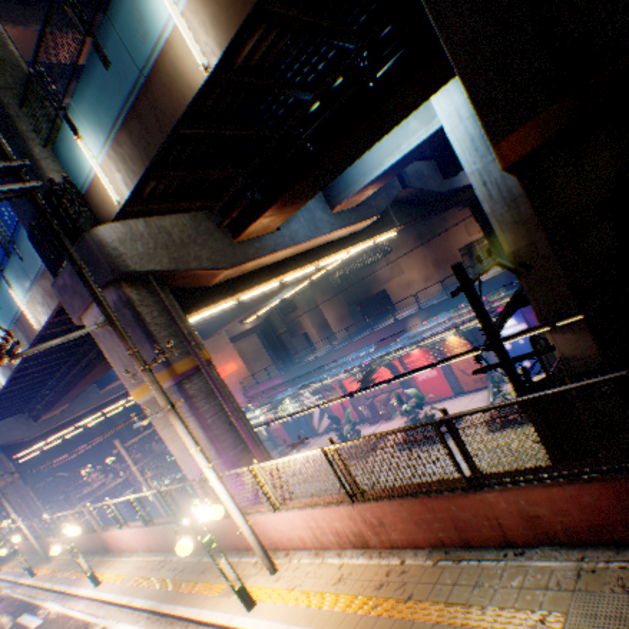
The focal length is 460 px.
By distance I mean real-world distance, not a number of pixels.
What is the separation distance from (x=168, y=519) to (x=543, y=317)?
14.4 metres

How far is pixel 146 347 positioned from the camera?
13938mm

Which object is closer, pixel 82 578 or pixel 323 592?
pixel 323 592

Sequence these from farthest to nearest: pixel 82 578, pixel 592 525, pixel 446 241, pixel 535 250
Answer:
pixel 446 241, pixel 82 578, pixel 535 250, pixel 592 525

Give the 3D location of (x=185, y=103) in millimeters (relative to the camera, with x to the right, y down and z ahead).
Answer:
(-2565, -4272, 10471)

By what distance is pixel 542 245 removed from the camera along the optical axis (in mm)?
14890

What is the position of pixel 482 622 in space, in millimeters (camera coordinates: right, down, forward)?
(2078, 3823, 5084)

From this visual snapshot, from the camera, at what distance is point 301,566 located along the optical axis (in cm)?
901

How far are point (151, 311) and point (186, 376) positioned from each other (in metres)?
2.11

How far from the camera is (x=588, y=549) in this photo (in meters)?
5.17

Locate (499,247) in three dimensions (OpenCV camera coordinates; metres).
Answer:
(15.19, -5.39, 36.62)

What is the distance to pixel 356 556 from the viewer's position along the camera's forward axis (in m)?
8.16

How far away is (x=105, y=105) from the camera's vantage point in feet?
39.8

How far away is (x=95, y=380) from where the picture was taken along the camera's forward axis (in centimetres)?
3248

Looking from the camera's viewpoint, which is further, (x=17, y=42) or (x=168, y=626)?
(x=17, y=42)

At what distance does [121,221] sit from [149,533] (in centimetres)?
991

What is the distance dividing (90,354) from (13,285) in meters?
6.88

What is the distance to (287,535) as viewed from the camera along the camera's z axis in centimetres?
978

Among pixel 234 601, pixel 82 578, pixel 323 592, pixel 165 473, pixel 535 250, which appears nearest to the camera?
pixel 323 592

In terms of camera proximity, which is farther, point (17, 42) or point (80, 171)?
point (17, 42)

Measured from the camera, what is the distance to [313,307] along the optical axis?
71363 mm

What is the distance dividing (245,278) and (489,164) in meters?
9.43

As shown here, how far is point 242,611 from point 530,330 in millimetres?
11589
